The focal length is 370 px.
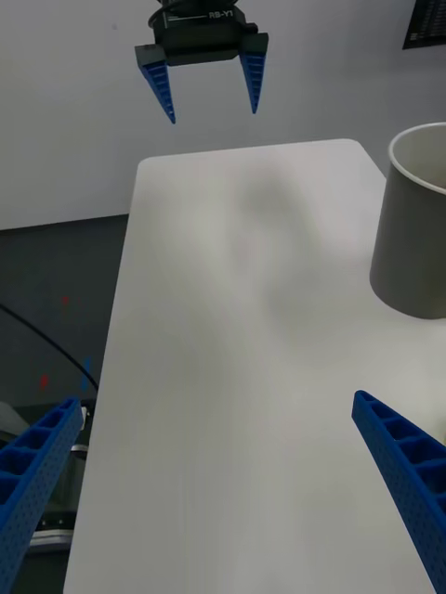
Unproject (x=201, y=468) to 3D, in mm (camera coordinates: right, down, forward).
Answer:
(-22, 204, 441)

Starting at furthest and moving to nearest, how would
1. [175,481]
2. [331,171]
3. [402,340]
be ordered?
1. [331,171]
2. [402,340]
3. [175,481]

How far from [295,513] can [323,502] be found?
0.113 feet

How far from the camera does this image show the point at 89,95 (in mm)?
1589

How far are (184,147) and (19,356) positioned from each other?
122.9 cm

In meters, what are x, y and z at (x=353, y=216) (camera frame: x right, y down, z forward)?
(0.282, -0.175, 0.765)

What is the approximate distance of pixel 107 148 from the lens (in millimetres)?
1767

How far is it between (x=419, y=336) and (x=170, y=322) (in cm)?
38.8

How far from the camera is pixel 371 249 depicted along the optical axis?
69.3 centimetres

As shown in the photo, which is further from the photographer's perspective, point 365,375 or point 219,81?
point 219,81

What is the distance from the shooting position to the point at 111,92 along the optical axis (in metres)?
1.591

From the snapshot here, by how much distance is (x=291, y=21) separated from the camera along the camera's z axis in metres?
1.492

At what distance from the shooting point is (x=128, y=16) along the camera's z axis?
55.42 inches

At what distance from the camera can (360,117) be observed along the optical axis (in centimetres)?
182.0

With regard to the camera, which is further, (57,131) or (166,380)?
(57,131)

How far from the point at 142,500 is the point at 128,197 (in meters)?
1.792

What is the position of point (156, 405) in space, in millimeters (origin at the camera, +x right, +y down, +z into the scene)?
(-85, 144, 499)

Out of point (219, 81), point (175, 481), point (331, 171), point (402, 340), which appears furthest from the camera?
point (219, 81)

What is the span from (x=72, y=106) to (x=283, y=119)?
3.235 feet

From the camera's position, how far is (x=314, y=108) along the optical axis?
175.7 centimetres

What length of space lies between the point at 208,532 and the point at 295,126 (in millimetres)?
1850

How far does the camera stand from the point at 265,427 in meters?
0.474

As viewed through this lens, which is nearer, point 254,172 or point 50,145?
point 254,172
